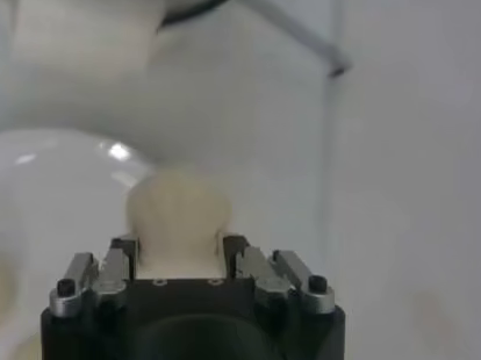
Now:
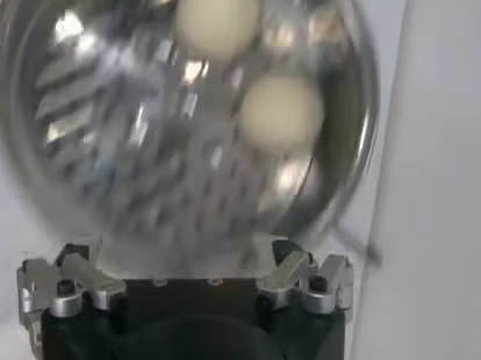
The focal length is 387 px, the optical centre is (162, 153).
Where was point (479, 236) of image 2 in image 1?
[426, 47]
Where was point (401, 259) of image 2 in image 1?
[359, 73]
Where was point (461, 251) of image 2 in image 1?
[412, 63]
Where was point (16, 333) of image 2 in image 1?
out of view
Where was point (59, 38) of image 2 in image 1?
out of view
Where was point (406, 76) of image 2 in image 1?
out of view
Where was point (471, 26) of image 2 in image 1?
out of view
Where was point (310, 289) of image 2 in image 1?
on the gripper
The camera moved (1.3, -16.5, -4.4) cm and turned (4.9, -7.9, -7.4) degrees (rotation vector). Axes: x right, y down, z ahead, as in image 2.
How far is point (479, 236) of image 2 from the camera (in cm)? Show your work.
In image 1: (426, 47)
Lens distortion: small
Without the rotation = (426, 47) rotated by (-4.9, 7.9, 7.4) degrees = (518, 113)
Parallax in y = 113 − 236 = -123 px
Pixels from centre = 113 − 153 = -40 px
Depth = (focal length × move down − pixels from centre × move ahead) ÷ parallax = (387 × (-16.5) − (-40) × (-4.4)) ÷ (-123) = (-6385.5 − 176) ÷ (-123) = -6561.5 ÷ (-123) = 53.3 cm
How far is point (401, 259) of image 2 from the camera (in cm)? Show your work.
In image 1: (359, 73)
Lens distortion: small
Without the rotation = (359, 73) rotated by (-4.9, 7.9, 7.4) degrees = (436, 133)
Parallax in y = 133 − 259 = -126 px
Pixels from centre = 133 − 153 = -20 px
Depth = (focal length × move down − pixels from centre × move ahead) ÷ parallax = (387 × (-16.5) − (-20) × (-4.4)) ÷ (-126) = (-6385.5 − 88) ÷ (-126) = -6473.5 ÷ (-126) = 51.4 cm
